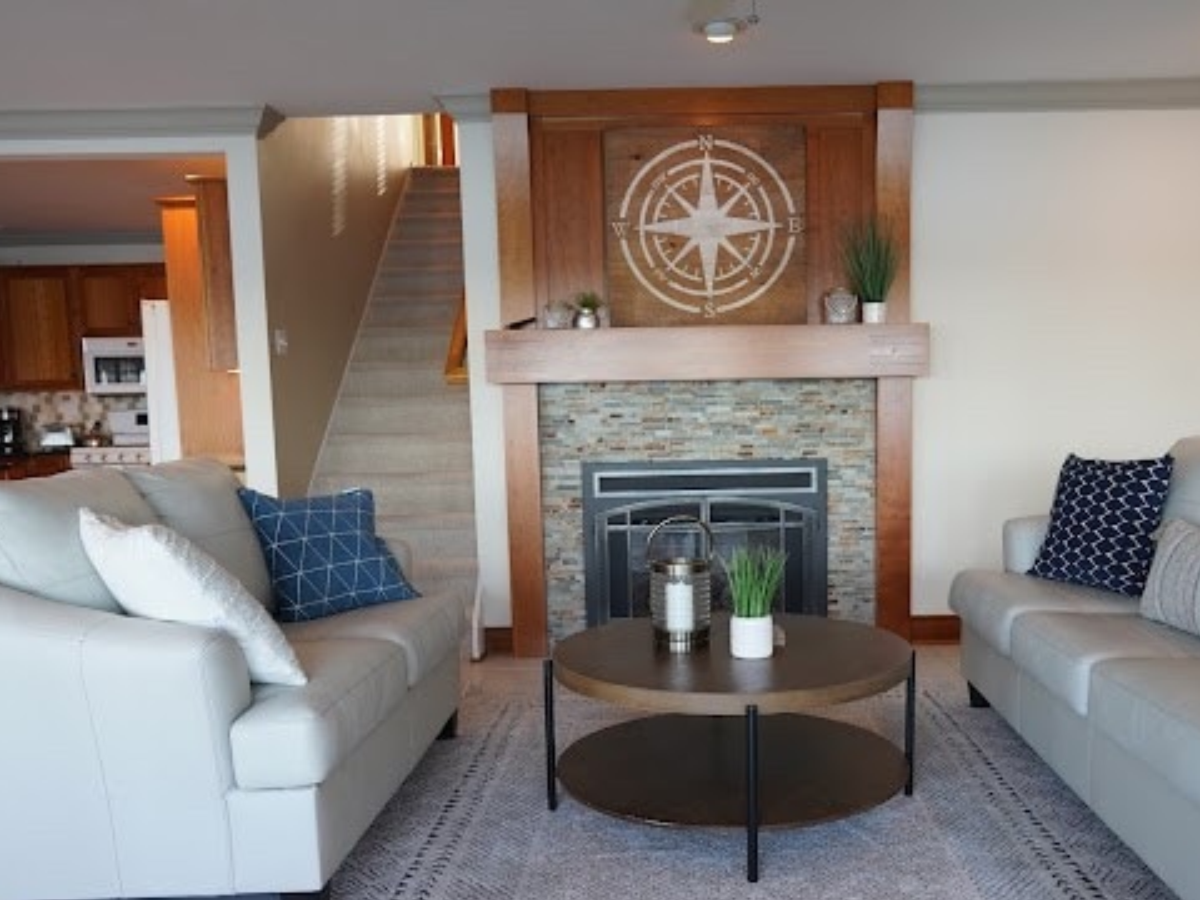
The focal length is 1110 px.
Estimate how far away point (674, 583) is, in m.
3.037
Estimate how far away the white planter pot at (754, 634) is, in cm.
289.3
